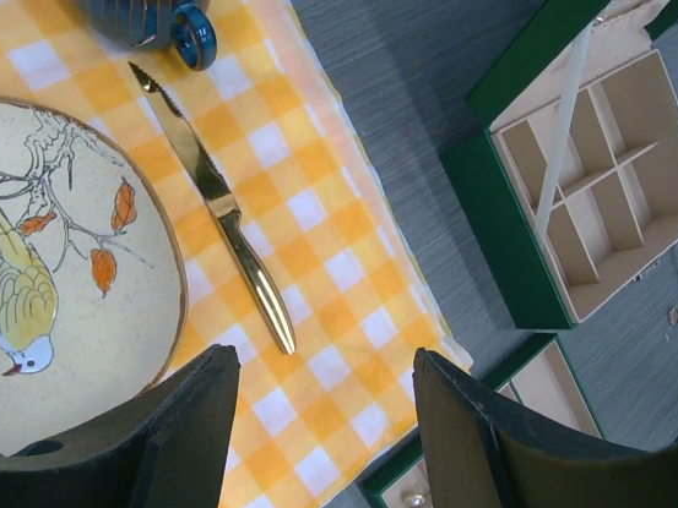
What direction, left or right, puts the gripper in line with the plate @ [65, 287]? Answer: Confirmed: left.
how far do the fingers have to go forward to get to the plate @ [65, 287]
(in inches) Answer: 4.0in along the approach axis.
